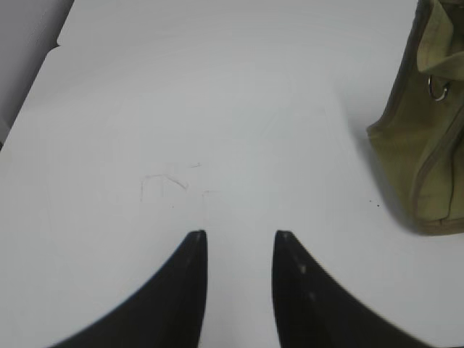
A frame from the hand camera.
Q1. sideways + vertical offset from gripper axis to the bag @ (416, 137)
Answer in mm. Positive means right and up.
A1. 183, -31

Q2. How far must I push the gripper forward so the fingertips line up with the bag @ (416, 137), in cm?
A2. 25.3

